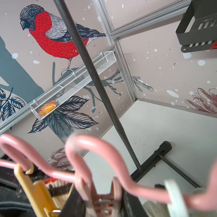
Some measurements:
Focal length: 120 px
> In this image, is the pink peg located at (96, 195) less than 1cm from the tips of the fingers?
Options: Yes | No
No
